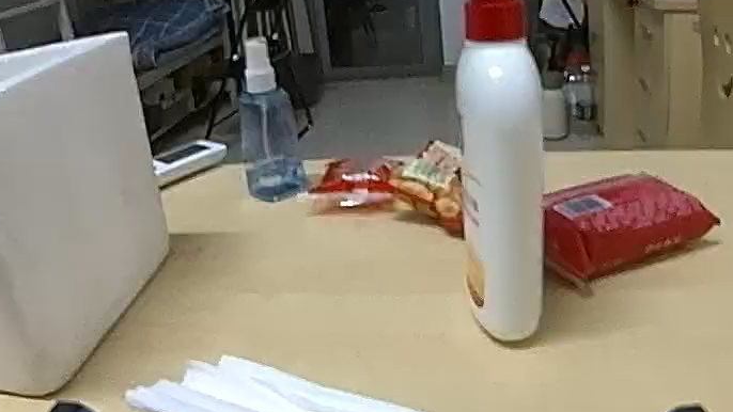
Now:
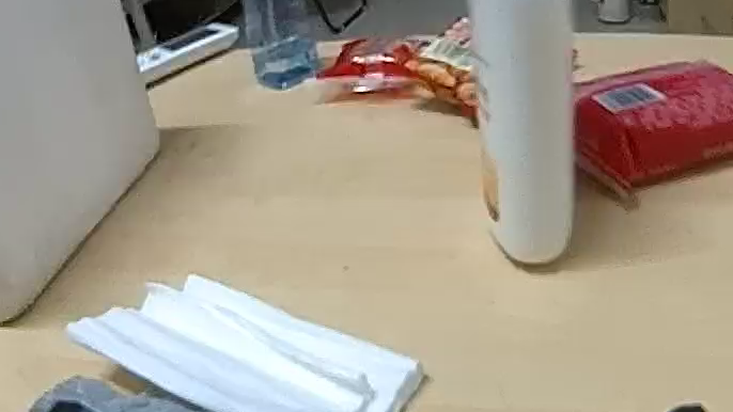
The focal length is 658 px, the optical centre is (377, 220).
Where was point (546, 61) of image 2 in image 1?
[525, 177]
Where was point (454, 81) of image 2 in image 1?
[432, 196]
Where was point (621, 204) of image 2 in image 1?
[579, 293]
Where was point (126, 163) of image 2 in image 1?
[145, 262]
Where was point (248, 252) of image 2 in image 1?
[268, 338]
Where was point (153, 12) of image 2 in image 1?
hidden
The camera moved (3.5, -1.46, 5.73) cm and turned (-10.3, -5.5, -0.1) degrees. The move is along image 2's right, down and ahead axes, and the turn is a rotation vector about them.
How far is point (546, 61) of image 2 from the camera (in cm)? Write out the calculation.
Match in image 1: (525, 177)
Lens distortion: too large to triangulate
Depth ≈ 21.0 cm
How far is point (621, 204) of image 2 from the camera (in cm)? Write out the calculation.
Match in image 1: (579, 293)
Lens distortion: too large to triangulate
Depth ≈ 28.8 cm
